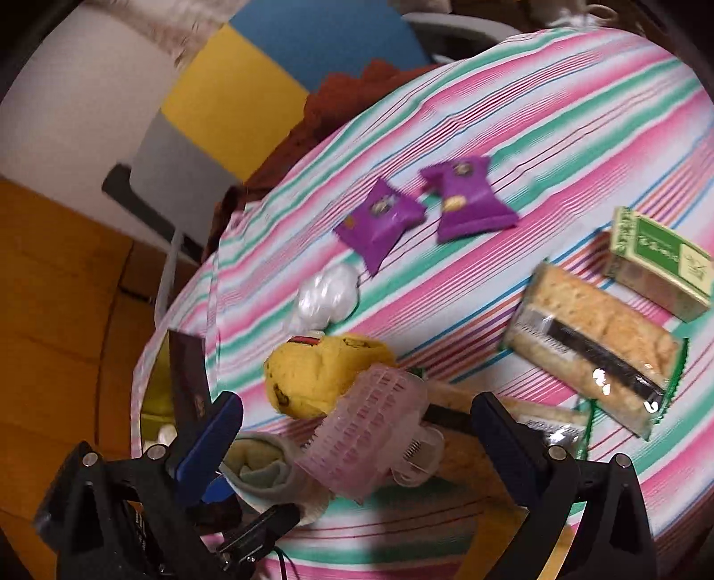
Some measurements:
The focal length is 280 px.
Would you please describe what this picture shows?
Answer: A black gripper is at a pink hair roller above a table with a striped cloth, where purple packets, a yellow soft item, clear-wrapped packages and a small green box are lying, with a chair behind.
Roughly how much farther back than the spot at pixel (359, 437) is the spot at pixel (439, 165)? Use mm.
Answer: 62 millimeters
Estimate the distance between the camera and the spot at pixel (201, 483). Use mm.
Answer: 64 millimeters
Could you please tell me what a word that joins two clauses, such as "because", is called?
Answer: It is called a conjunction.
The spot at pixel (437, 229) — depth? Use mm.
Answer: 171 millimeters
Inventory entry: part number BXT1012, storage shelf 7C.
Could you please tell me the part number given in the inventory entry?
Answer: The part number is BXT1012.
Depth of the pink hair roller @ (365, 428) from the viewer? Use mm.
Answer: 110 millimeters
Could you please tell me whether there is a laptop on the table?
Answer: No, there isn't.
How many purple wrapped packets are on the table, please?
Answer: There are two purple wrapped packets.
